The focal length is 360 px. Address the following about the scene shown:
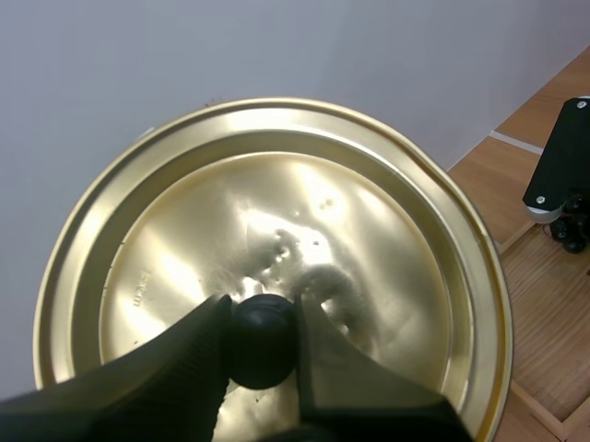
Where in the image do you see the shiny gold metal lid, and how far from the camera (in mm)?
(277,221), 147 mm

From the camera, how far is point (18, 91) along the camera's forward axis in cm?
24.4

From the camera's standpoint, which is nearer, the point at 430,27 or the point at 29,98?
the point at 29,98

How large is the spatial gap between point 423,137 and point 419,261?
391 millimetres

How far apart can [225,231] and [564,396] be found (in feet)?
1.226

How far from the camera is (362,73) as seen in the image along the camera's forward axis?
383mm

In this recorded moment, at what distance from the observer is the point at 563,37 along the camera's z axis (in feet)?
1.786

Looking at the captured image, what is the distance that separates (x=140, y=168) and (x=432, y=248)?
120mm

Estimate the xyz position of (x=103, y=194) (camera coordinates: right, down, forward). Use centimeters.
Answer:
(-7.9, -1.0, 14.3)

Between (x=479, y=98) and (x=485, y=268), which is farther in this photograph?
(x=479, y=98)

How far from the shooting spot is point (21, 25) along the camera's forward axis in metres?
0.229

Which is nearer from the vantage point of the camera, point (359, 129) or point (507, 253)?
point (359, 129)

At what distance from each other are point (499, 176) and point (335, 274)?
1.544ft

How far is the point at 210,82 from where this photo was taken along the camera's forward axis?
30.5 cm

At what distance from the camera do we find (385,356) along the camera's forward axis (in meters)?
0.137

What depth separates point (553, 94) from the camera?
0.563m

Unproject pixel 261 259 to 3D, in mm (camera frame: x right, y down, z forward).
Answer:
(-16, 16, 145)

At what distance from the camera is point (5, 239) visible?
283 millimetres
